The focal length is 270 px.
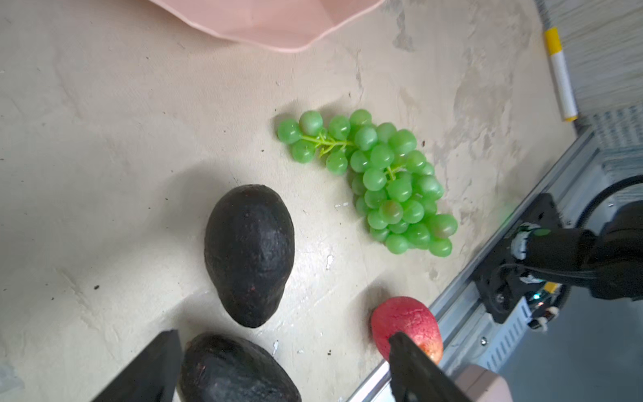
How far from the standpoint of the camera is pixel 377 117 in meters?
0.280

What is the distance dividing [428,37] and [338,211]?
0.744ft

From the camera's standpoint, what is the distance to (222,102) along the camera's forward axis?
0.200 m

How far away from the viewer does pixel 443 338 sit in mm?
309

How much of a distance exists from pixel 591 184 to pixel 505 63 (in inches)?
10.10

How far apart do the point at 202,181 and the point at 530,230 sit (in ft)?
1.272

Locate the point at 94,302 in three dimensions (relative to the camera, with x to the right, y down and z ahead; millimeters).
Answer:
(-142, 60, 156)

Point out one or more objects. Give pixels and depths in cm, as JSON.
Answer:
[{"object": "green grapes", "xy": [380, 180], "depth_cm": 22.3}, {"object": "red apple", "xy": [402, 319], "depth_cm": 23.2}]

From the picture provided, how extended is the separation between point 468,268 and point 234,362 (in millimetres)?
282

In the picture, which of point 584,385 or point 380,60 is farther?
point 584,385

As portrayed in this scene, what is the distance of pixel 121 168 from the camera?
0.543 ft

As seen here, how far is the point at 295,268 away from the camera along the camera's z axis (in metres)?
0.226

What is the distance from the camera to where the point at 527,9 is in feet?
1.470

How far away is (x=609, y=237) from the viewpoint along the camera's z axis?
1.002 feet

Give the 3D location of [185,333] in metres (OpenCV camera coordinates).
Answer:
(-0.096, 0.087, 0.182)

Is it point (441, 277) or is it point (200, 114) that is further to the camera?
point (441, 277)

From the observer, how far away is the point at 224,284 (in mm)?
157
